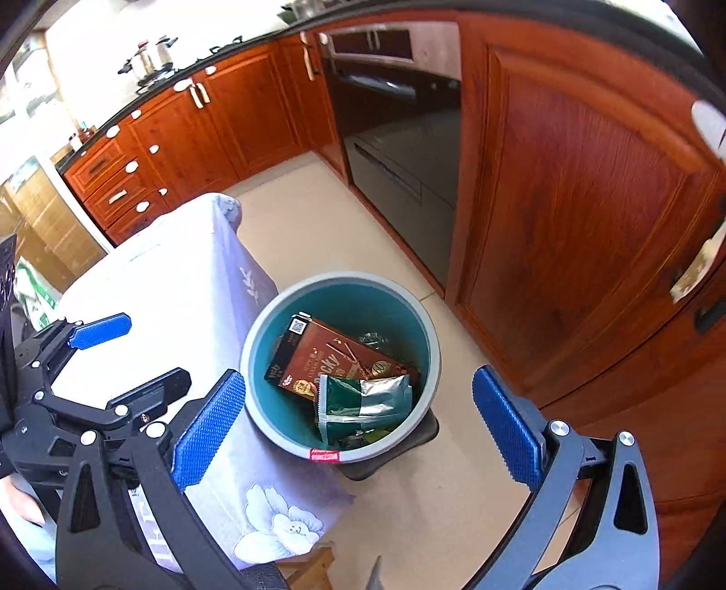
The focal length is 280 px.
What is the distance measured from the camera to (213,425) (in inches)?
3.12

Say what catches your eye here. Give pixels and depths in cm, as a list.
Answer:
- pale floral cloth (173,282): 34.7 cm
- tiled floor (309,200): 120.1 cm

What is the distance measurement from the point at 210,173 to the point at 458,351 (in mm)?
1358

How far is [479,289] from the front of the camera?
1.724 ft

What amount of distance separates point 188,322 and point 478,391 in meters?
0.329

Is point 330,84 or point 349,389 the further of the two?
point 330,84

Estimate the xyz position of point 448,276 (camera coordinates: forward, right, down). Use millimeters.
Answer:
(617, 205, -36)

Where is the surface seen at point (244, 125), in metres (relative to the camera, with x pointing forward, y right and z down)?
(1.081, -0.552, -0.801)

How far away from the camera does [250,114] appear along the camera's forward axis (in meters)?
1.054

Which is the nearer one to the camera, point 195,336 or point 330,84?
point 195,336

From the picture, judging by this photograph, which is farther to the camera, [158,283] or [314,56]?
[314,56]

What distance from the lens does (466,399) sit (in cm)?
63.4

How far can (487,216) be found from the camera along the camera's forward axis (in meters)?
0.396

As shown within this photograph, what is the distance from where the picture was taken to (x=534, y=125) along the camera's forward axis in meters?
0.220

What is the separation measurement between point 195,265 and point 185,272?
0.064 ft

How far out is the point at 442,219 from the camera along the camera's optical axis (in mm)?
542

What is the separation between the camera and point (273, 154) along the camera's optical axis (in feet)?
4.174

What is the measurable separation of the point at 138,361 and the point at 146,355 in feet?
0.061
